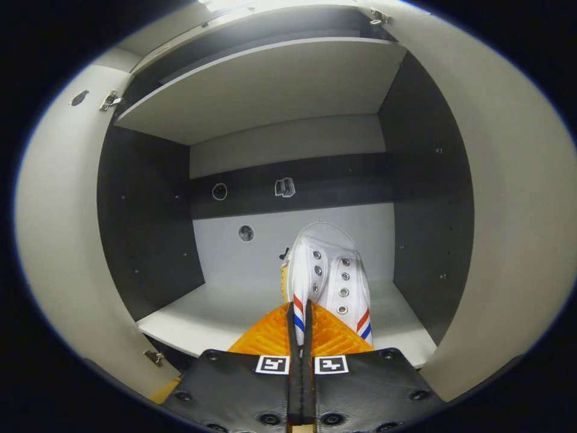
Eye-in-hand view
How far is the point at [246, 101] from where the picture was taken? Round it. -> 28 cm
From this vantage point, how far off is the point at [252, 100]? Round it. -> 28 cm
Which is nearer to us in this shot, the point at [315, 339] or the point at [400, 287]? -> the point at [315, 339]
